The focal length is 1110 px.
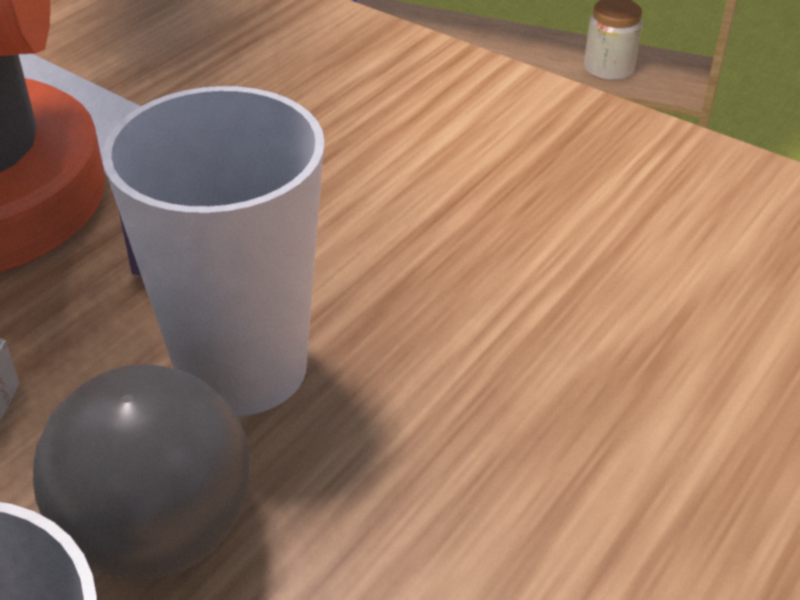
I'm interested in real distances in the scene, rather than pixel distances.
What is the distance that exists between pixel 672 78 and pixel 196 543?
147.3 centimetres

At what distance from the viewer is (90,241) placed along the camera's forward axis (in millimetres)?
524

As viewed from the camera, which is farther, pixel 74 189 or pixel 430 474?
pixel 74 189

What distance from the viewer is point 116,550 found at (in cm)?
34.8

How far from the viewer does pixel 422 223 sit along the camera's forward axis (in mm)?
536

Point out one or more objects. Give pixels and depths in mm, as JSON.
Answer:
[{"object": "ball", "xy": [143, 470], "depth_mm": 342}]

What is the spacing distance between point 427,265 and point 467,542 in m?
0.154

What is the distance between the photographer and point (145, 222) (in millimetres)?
371

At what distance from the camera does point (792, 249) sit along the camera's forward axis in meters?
0.524

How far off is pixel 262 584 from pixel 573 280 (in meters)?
0.206

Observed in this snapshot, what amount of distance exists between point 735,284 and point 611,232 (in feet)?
0.208

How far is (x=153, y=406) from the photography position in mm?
352

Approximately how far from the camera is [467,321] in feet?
1.593

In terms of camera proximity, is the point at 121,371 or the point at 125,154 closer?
the point at 121,371

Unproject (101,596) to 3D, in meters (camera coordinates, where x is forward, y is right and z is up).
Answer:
(0.382, -0.103, -0.103)

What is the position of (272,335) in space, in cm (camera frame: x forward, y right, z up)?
(41.5, -4.8, -1.3)

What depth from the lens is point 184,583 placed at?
1.267 feet
